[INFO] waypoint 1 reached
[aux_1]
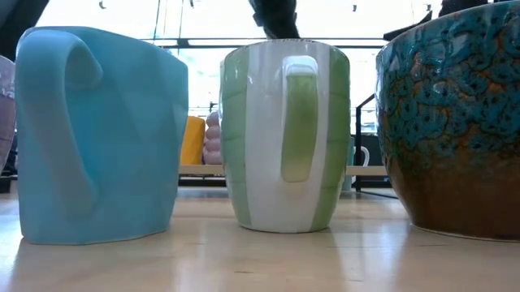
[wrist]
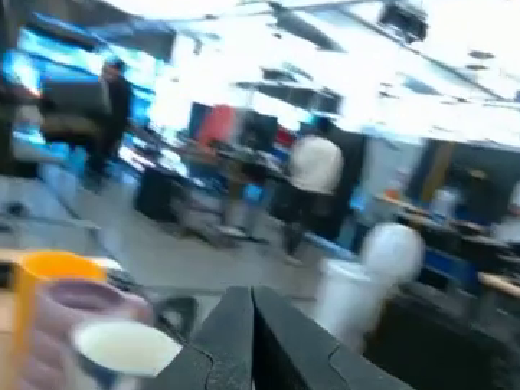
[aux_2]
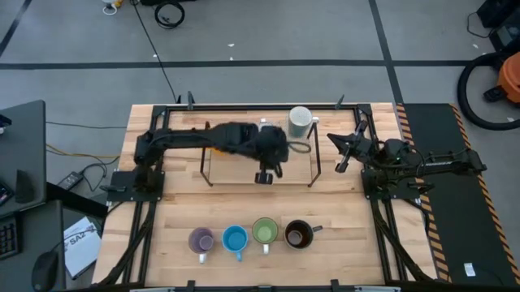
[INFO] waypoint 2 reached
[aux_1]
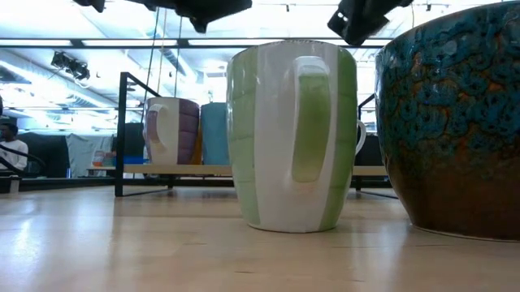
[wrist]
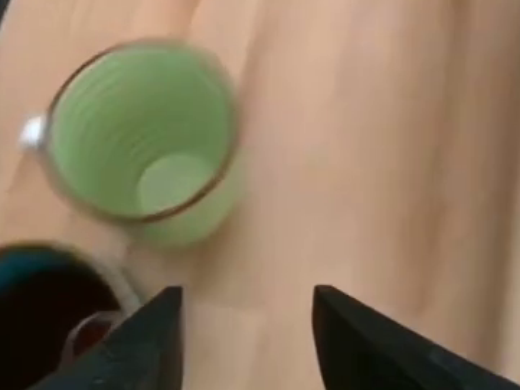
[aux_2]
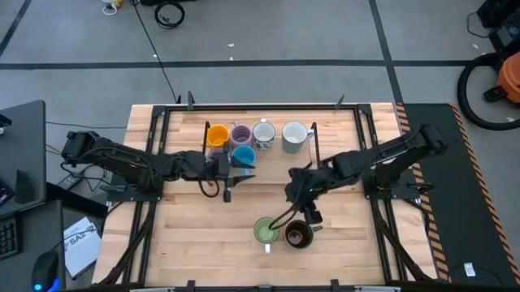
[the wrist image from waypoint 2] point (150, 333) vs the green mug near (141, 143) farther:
The green mug near (141, 143)
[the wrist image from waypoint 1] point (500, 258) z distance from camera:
275 cm
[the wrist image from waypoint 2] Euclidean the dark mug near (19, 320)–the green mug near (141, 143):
12 cm
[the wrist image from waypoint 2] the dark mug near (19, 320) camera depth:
22 cm
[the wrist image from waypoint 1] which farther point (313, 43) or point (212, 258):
Point (313, 43)
